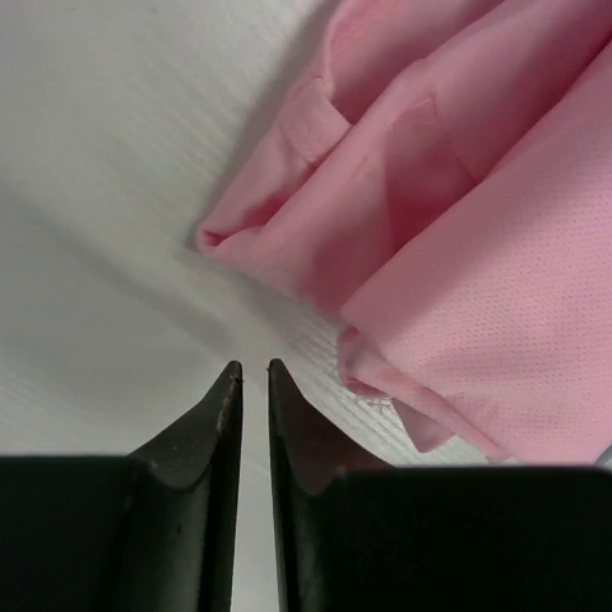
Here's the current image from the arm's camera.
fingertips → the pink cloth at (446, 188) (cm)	8
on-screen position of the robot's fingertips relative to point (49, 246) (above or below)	below
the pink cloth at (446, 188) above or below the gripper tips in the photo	above
